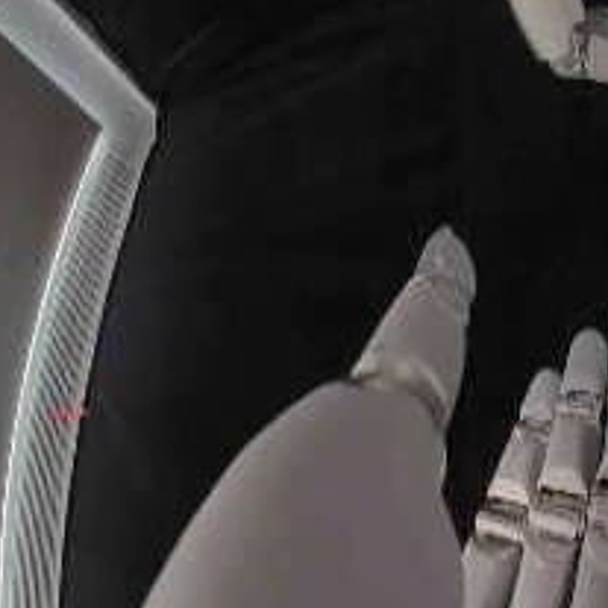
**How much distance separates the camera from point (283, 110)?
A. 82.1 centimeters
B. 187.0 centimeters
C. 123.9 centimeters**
C

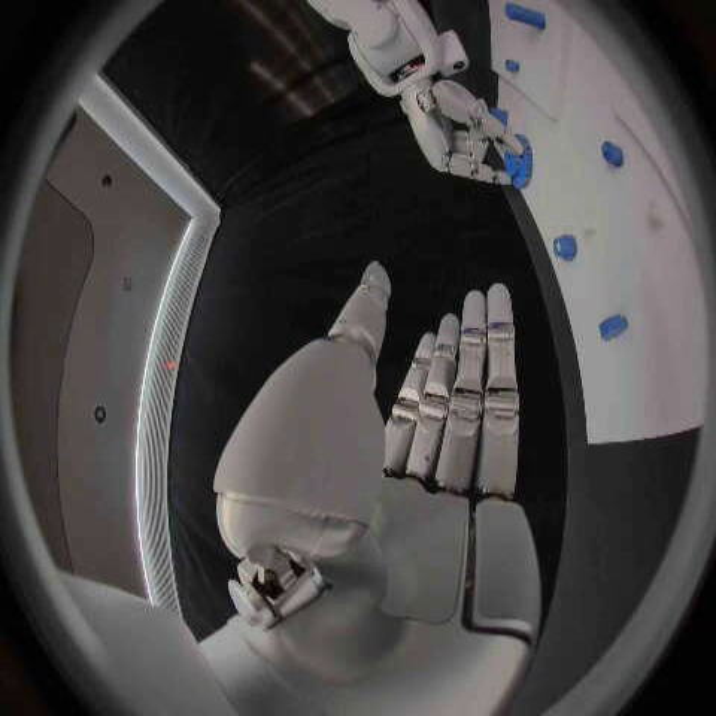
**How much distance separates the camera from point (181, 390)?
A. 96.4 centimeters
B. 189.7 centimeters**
A

